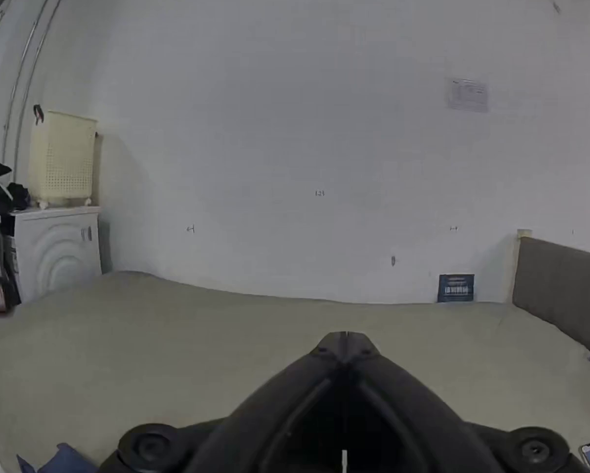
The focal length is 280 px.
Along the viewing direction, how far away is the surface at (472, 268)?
~1.082 m
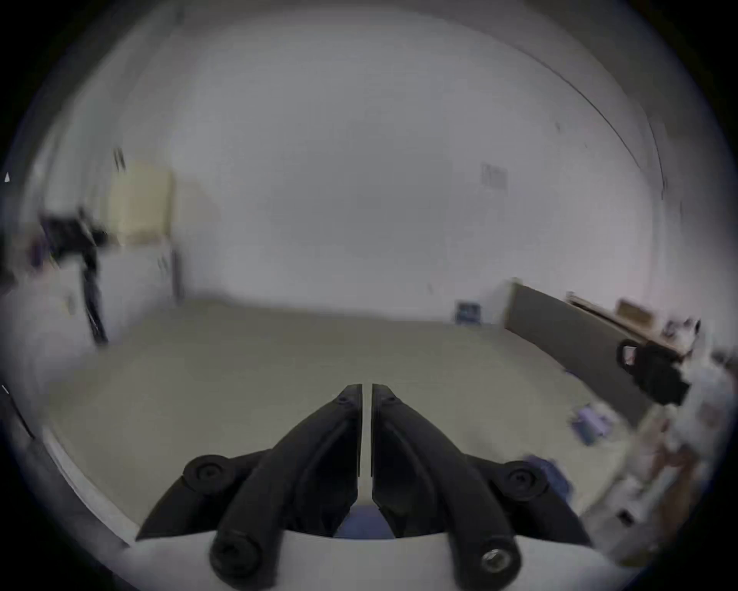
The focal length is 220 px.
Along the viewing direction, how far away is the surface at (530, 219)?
~1.170 m
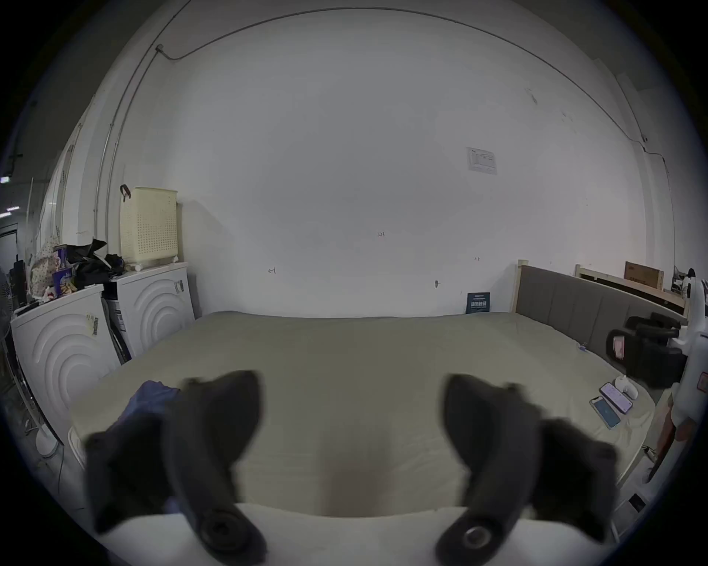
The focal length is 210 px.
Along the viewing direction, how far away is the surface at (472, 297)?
~1.186 m
